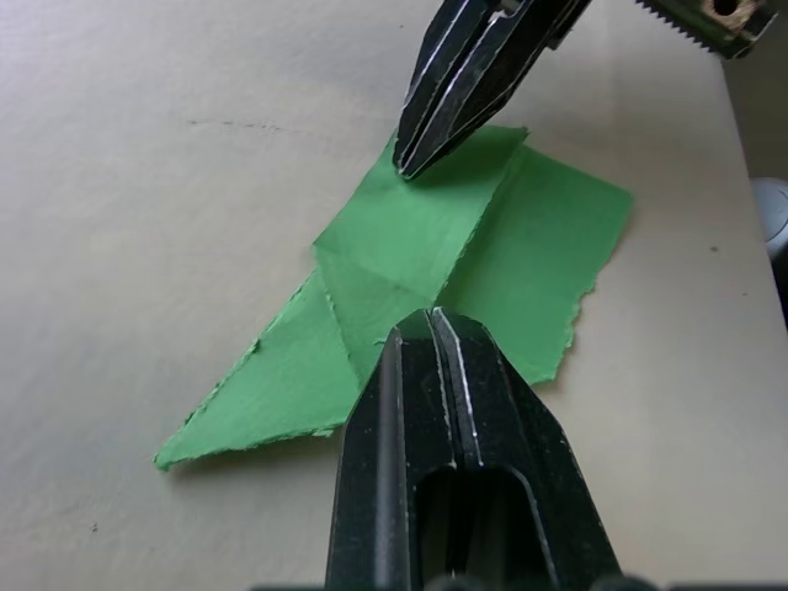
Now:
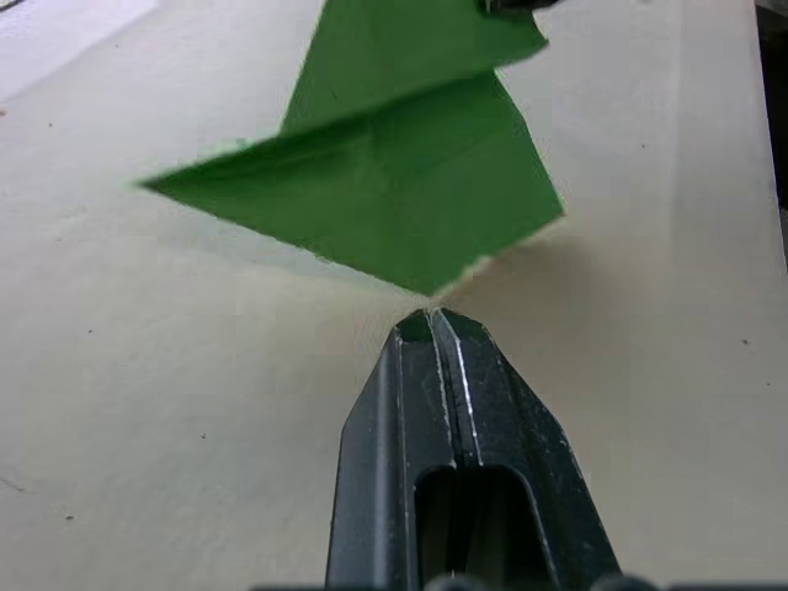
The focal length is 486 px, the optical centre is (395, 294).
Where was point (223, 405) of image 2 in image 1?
[102, 496]
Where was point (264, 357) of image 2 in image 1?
[149, 409]
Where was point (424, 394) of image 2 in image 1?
on the gripper
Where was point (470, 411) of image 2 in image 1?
on the gripper
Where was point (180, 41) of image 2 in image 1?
out of view
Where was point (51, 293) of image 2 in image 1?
out of view
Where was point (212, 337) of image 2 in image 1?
[68, 398]
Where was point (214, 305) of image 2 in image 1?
[63, 350]
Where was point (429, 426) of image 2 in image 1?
on the gripper
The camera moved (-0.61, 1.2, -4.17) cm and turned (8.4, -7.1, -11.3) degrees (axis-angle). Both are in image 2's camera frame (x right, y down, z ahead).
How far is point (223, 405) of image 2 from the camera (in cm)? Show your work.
Match in image 1: (102, 496)
Lens distortion: small
With the camera's turn undone = (102, 496) rotated by (-8.4, 7.1, 11.3) degrees = (124, 510)
Parallax in y = 510 − 405 = 105 px
Pixels from centre = 510 − 294 = 216 px
Depth = (focal length × move down − pixels from centre × move ahead) / parallax = (486 × 1.2 − 216 × (-4.17)) / 105 = (583.2 − (-900.72)) / 105 = 1483.92 / 105 = 14.1 cm
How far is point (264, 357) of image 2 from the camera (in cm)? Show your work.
Match in image 1: (149, 409)
Lens distortion: small
With the camera's turn undone = (149, 409) rotated by (-8.4, 7.1, 11.3) degrees = (189, 433)
Parallax in y = 433 − 357 = 76 px
Pixels from centre = 433 − 294 = 139 px
Depth = (focal length × move down − pixels from centre × move ahead) / parallax = (486 × 1.2 − 139 × (-4.17)) / 76 = (583.2 − (-579.63)) / 76 = 1162.83 / 76 = 15.3 cm
